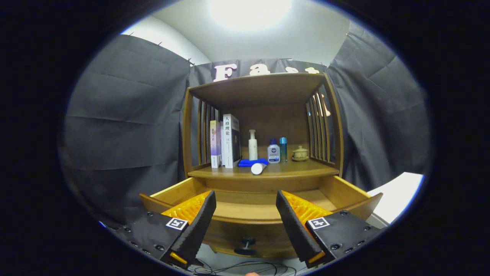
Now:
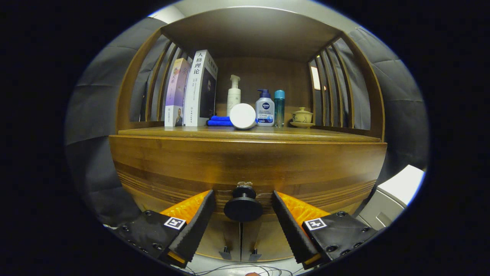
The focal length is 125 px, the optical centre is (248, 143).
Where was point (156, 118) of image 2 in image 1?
[205, 160]
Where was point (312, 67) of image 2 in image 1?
[308, 108]
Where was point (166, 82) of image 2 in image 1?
[207, 135]
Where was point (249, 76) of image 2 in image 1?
[262, 122]
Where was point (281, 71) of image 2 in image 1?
[285, 116]
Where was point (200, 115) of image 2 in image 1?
[234, 161]
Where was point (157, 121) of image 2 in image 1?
[206, 163]
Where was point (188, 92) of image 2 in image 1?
[224, 147]
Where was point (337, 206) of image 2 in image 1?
hidden
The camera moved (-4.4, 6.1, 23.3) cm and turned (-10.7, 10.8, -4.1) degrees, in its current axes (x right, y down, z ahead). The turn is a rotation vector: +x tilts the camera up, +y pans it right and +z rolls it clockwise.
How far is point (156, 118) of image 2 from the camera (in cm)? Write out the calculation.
Match in image 1: (205, 160)
Lens distortion: too large to triangulate
Depth ~ 29.0 cm
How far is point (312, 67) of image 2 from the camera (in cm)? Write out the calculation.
Match in image 1: (308, 108)
Lens distortion: too large to triangulate
Depth ~ 40.2 cm
